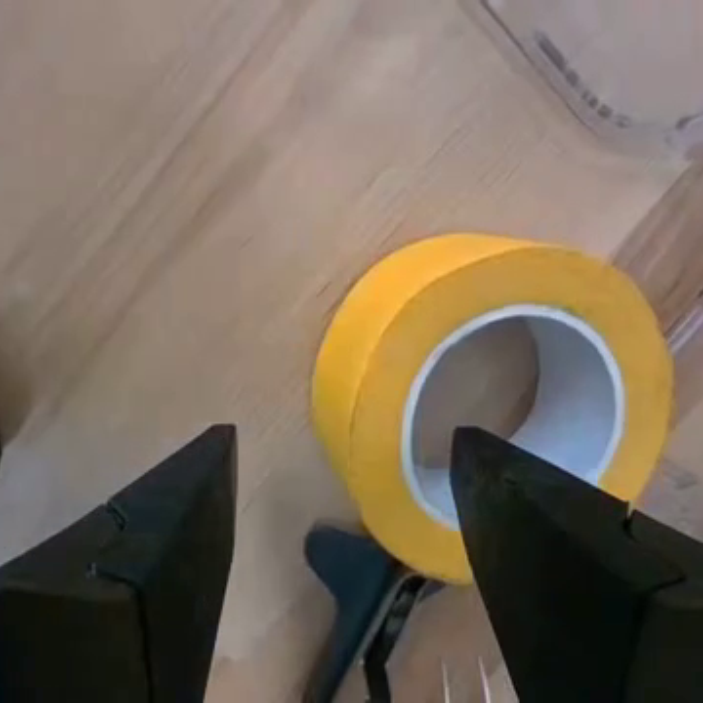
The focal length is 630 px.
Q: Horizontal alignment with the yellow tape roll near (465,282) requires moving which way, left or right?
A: right
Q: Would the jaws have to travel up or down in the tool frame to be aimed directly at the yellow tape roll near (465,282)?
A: up
